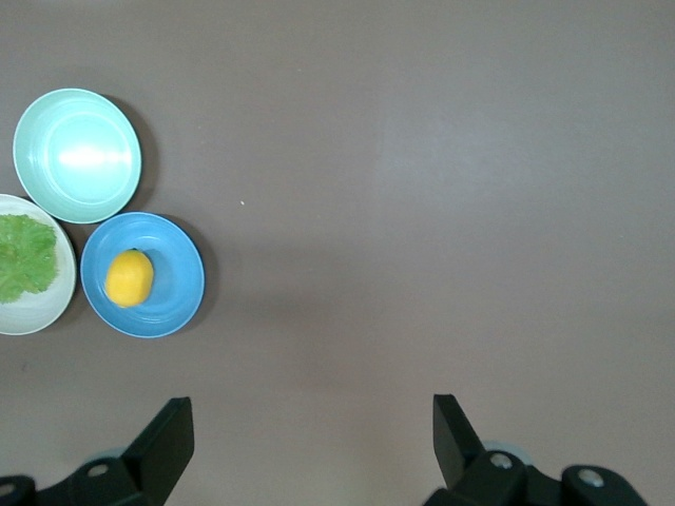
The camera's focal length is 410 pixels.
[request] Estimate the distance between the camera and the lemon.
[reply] Estimated at 58.8cm.
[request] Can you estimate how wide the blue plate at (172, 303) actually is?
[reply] Best guess: 19.8cm.
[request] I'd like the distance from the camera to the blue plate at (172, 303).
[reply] The blue plate at (172, 303) sits about 64.6cm away.
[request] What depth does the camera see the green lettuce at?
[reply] Around 61.9cm.
